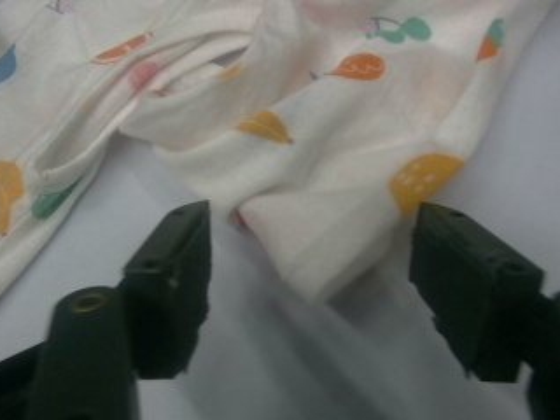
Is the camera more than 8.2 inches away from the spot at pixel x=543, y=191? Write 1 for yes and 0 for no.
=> 0
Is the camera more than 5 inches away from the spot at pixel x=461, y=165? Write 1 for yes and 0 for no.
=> 0
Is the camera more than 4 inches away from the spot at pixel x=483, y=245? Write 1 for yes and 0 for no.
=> 0
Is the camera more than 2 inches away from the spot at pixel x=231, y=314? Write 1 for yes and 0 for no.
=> 1
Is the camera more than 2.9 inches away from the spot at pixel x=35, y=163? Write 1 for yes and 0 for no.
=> 1
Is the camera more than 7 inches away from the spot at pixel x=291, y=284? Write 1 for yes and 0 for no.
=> 0
